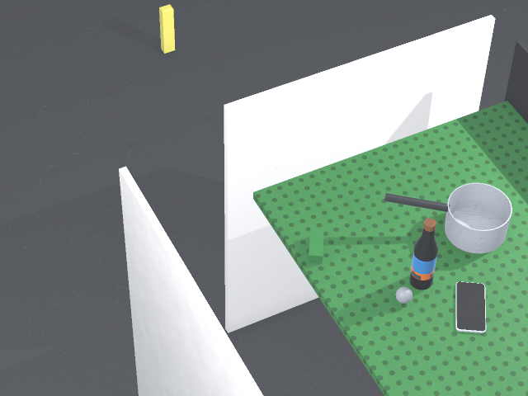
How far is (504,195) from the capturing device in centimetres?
374.1

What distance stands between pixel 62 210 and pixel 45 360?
632 millimetres

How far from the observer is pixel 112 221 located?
485.7 centimetres

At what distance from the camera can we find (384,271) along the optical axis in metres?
3.678

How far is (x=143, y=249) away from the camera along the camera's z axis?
3.606m

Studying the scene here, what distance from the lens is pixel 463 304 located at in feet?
11.808

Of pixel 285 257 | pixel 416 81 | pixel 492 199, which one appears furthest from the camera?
pixel 285 257

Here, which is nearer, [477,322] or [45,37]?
[477,322]

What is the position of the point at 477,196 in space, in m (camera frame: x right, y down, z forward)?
(0.576, -0.003, 3.801)

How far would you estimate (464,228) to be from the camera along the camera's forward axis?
366.7 cm

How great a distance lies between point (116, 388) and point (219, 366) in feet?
3.876

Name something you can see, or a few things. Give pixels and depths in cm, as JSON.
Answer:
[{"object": "bottle", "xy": [424, 257], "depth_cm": 354.4}, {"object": "ball", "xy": [403, 294], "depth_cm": 357.9}]

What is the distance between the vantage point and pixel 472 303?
3603mm

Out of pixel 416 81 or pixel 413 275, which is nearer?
pixel 413 275

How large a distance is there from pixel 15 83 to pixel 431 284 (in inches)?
88.63

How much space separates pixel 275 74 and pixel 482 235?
1.867 metres

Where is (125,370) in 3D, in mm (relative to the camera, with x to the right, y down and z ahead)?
(-436, 543, 4443)

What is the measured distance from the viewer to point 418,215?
3.811 metres
